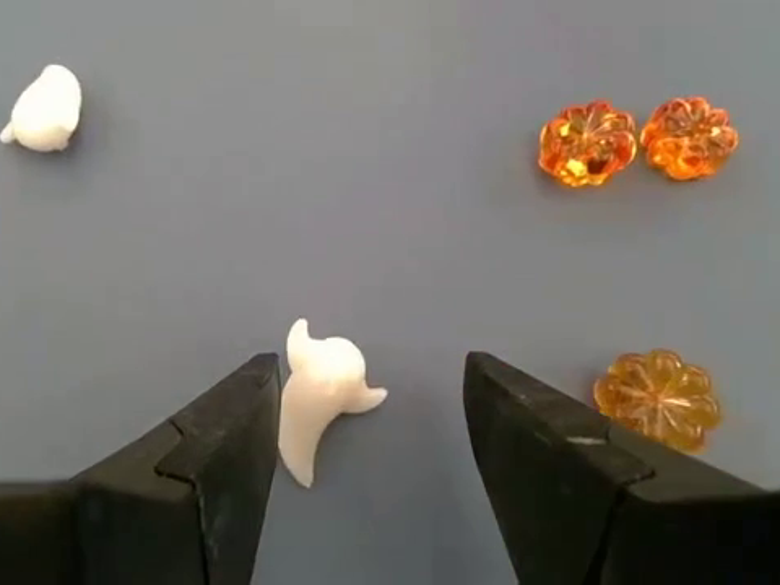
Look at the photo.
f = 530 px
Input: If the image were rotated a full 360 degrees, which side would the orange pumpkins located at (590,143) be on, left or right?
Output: right
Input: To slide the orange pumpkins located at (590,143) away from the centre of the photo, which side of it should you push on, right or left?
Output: left
